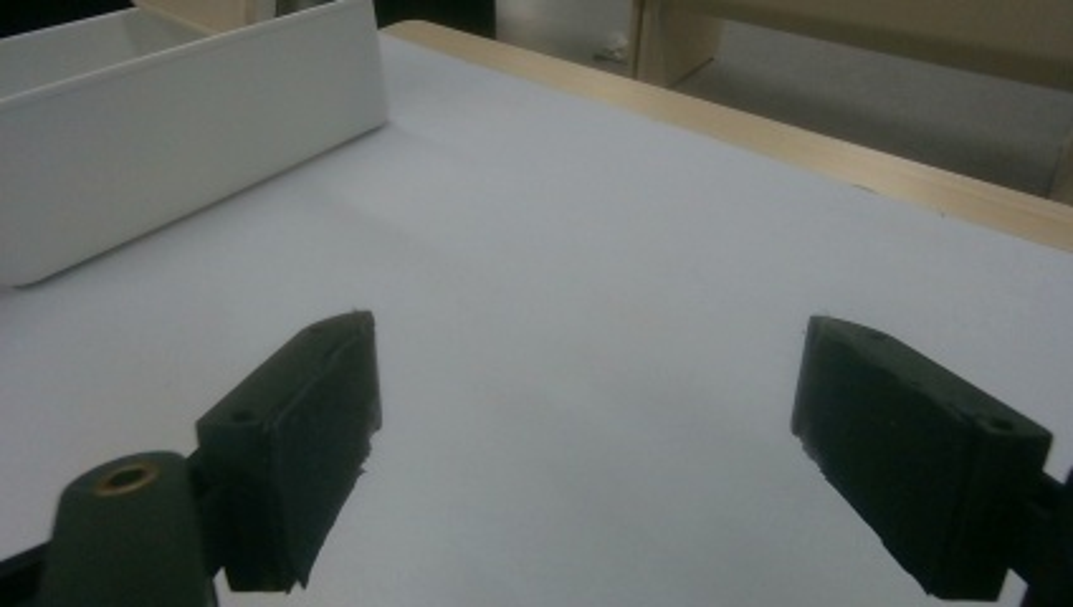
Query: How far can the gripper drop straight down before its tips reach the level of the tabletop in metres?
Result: The tips are 0.113 metres up.
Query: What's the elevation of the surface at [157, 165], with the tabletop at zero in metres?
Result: It's 0.041 metres up.
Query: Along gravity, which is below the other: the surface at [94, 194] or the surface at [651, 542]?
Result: The surface at [651, 542] is lower.
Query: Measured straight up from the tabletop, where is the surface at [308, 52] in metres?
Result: It's 0.071 metres up.
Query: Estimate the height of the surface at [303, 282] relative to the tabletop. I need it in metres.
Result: Its height is 0.000 metres.
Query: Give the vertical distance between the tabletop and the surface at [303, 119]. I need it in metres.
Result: Its height is 0.032 metres.
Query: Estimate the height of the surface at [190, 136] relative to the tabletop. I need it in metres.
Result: It's 0.049 metres up.
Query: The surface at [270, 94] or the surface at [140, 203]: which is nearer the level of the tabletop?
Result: It's the surface at [140, 203].
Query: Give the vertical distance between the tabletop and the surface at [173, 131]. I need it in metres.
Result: It's 0.055 metres up.
